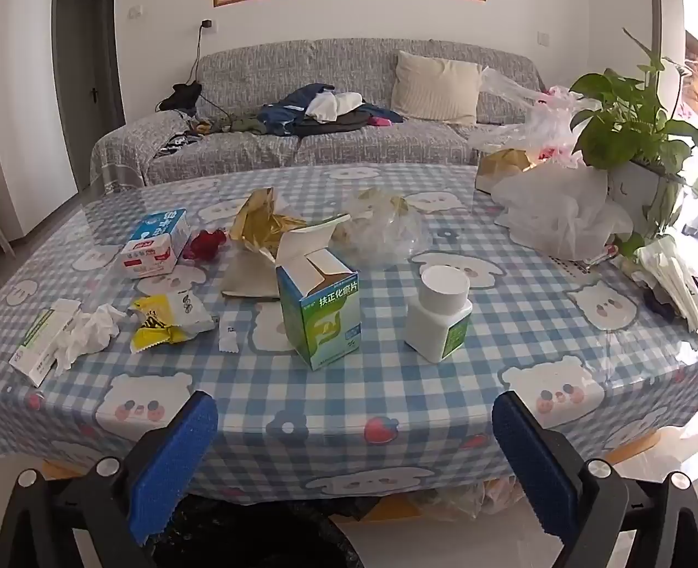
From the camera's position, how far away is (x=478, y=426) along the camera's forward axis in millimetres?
221

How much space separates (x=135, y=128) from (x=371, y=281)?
1.37 metres

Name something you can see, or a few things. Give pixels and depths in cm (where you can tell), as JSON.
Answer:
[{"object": "opened green box", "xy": [320, 306], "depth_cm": 22.7}, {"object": "white bottle", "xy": [437, 312], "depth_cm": 23.8}, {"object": "tissue", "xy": [86, 334], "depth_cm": 25.8}, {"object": "potted plant", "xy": [635, 125]}]

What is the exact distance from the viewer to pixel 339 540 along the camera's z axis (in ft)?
0.99

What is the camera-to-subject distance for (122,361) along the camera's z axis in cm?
26.6

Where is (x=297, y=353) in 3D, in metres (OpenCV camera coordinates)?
(-0.043, 0.058, 0.276)

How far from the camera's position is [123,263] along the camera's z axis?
357 millimetres

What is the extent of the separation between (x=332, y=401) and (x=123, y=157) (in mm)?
1363

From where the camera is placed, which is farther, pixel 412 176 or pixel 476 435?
pixel 412 176

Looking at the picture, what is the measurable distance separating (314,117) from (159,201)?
34.76 inches

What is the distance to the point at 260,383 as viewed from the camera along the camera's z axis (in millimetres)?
251

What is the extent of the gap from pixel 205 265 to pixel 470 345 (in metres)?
0.32

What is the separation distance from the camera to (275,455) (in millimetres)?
230

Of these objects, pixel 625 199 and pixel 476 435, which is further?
pixel 625 199

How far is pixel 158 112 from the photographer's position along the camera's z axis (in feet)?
4.65

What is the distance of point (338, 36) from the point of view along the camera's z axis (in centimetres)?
150.2

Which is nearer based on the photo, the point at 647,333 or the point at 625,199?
the point at 647,333

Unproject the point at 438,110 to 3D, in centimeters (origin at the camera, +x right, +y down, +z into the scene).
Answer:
(42.4, -83.8, 144.2)
